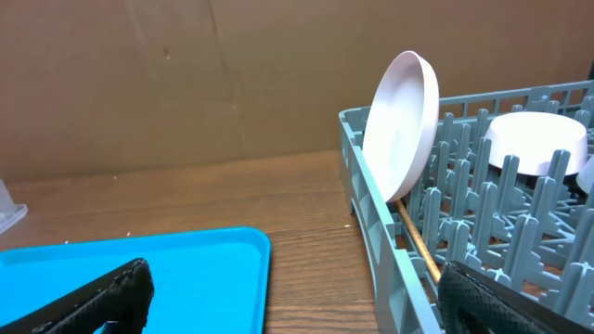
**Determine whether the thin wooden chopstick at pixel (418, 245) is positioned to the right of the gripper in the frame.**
yes

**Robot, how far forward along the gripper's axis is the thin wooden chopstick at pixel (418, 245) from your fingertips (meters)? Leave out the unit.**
0.176

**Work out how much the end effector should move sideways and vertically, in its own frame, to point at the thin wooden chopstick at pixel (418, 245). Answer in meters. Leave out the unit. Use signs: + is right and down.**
(0.126, 0.131)

